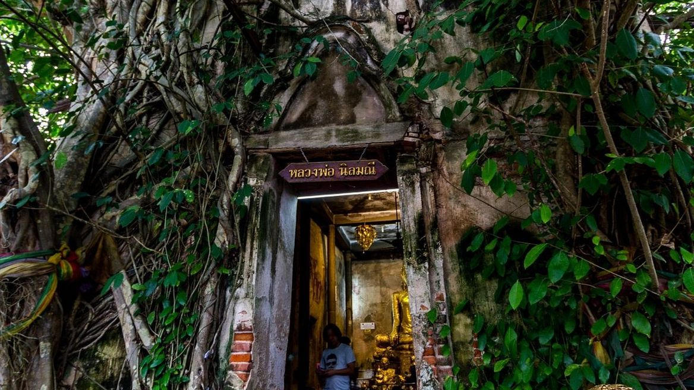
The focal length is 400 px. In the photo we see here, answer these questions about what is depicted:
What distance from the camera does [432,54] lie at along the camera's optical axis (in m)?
3.59

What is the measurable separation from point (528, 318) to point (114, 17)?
4.42m

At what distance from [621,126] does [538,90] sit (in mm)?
544

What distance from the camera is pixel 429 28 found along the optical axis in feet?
9.56

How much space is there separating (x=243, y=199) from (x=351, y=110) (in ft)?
4.20

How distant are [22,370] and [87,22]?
11.2ft

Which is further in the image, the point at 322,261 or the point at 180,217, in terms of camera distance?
the point at 322,261

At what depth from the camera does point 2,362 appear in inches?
104

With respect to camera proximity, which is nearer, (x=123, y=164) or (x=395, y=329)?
(x=123, y=164)

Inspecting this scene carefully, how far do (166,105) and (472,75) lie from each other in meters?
2.78

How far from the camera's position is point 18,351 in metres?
2.71

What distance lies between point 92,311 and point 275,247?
4.88 ft

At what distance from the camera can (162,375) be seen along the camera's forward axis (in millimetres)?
2746

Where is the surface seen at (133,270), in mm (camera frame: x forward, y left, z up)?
(3168, 1703, -599)

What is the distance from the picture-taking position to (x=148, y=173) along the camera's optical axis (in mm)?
3396

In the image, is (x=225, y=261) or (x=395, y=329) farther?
(x=395, y=329)

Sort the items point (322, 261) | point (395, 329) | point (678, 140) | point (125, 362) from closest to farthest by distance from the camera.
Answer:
point (678, 140) < point (125, 362) < point (322, 261) < point (395, 329)

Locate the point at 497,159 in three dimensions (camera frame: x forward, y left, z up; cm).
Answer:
(315, -119, 28)

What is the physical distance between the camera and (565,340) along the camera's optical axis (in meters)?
2.46

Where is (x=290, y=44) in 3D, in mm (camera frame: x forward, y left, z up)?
(3854, 544, 1455)

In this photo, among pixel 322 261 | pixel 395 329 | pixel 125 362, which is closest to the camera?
pixel 125 362

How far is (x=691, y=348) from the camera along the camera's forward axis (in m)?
2.18

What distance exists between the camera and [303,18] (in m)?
3.73
